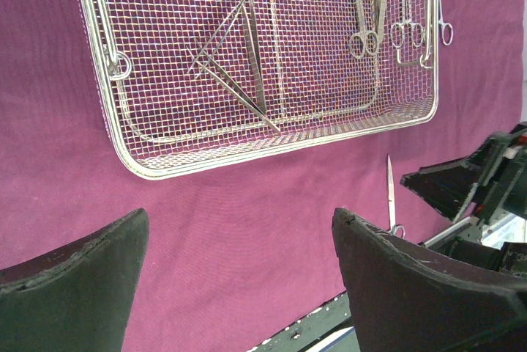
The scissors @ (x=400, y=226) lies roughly 39.0 centimetres from the fingertips.
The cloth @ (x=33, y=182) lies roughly 17.0 centimetres from the fingertips.
